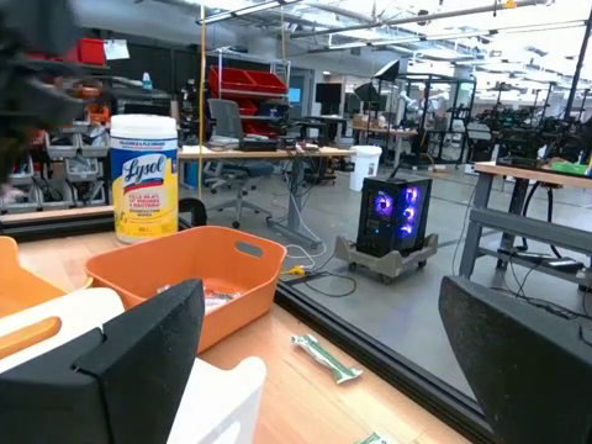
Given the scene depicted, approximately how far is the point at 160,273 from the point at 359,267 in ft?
7.630

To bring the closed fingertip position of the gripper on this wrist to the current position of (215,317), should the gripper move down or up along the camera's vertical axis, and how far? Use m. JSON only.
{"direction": "down", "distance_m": 0.075}

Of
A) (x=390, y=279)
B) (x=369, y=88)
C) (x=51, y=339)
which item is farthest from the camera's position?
(x=369, y=88)

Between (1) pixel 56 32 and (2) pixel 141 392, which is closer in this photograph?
(2) pixel 141 392

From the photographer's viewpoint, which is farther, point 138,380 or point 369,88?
point 369,88

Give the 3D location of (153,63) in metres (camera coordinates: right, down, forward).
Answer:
(-1.402, -1.558, 3.869)

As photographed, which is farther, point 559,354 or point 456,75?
point 456,75

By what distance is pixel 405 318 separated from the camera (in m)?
2.135

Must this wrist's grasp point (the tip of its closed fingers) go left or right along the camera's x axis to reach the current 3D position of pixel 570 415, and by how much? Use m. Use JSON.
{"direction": "right", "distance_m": 0.038}

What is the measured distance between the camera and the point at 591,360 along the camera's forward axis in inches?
2.47

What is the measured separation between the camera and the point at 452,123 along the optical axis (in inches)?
199.92

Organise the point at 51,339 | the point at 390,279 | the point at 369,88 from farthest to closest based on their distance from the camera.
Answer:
the point at 369,88, the point at 390,279, the point at 51,339

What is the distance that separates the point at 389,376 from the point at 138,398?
35.0 cm

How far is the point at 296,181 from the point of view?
3.218m

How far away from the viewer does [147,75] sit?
3.851 meters

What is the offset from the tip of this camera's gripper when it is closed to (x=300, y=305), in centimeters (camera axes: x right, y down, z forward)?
(-0.2, 7.9, 36.3)

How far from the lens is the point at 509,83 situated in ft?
16.700

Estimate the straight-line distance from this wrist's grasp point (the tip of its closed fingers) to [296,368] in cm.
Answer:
30.6

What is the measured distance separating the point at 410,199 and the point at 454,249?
916 millimetres

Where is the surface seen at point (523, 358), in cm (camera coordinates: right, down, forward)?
(4.3, 2.6, 7.6)

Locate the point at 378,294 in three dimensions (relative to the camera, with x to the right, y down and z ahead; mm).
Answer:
(484, 428, 2389)

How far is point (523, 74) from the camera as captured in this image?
5066mm

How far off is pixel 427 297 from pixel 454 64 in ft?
13.089

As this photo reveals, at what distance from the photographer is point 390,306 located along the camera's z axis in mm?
2254

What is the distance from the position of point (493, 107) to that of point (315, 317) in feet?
17.340

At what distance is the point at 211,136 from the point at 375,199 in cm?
142.9

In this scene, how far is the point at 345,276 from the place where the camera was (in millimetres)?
2557
